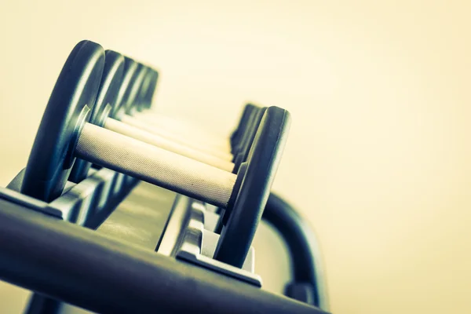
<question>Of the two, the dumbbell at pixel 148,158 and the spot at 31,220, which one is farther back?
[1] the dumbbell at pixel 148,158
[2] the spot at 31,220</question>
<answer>[1]</answer>
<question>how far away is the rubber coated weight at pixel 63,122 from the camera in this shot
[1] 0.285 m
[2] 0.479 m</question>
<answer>[2]</answer>
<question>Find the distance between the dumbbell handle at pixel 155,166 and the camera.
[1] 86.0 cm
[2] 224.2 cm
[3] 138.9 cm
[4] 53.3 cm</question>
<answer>[4]</answer>
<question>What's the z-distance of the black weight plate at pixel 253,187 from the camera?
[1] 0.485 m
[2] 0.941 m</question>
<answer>[1]</answer>
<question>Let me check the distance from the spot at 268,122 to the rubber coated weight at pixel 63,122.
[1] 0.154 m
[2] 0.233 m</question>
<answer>[1]</answer>
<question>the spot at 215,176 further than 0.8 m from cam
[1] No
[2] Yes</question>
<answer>[1]</answer>
